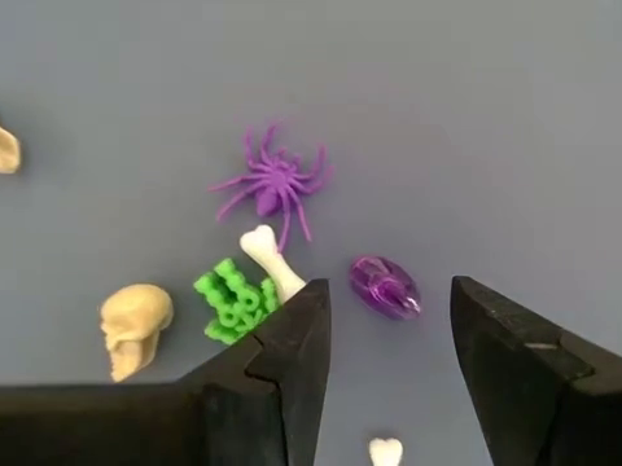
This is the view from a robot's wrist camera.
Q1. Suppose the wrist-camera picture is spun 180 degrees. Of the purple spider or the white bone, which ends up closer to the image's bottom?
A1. the purple spider

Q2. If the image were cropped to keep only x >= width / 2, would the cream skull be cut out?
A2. yes

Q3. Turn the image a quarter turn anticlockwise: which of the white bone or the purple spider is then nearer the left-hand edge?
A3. the purple spider

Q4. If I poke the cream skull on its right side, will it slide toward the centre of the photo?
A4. no

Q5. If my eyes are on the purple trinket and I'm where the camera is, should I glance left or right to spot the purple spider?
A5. left

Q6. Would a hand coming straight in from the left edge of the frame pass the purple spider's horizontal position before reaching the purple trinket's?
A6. yes

